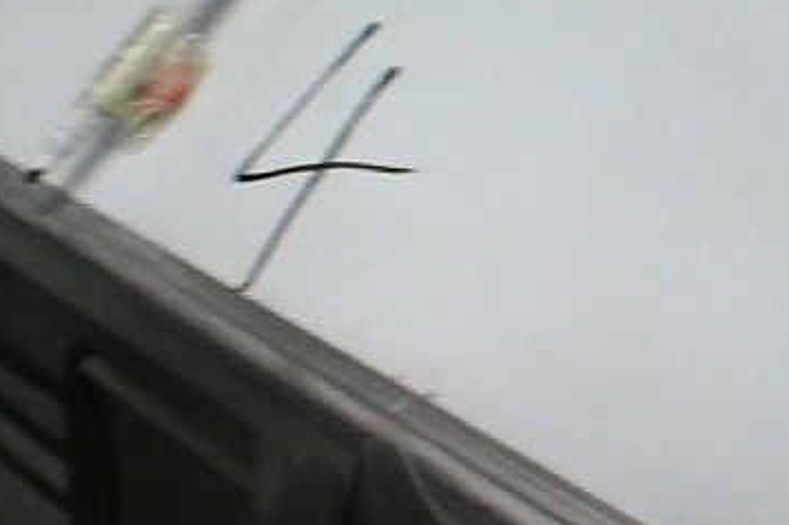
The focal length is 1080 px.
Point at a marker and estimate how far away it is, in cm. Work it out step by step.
Pixel: (142, 85)
Edges: (124, 41), (190, 93)
Apparent size = sqrt((190 - 124)^2 + (93 - 41)^2) = 84 px
Real size ≈ 3.2 cm
Distance = focal length * real size / apparent size = 1080 * 3.2 / 84 = 41.1 cm
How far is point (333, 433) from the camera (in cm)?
34.2
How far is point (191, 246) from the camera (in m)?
0.395
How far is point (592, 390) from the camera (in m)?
0.302
